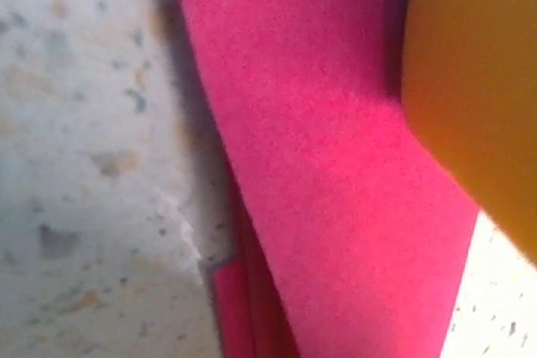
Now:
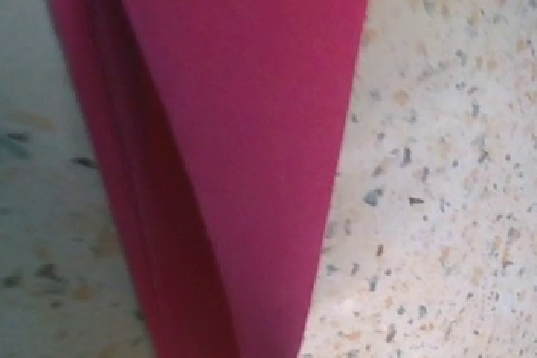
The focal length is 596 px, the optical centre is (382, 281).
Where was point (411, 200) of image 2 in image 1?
out of view
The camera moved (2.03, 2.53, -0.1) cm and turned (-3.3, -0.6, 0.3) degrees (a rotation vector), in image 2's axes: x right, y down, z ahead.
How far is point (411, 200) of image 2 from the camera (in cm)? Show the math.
Same point in image 1: out of view, so can't triangulate
Depth by eye ≈ 11.5 cm
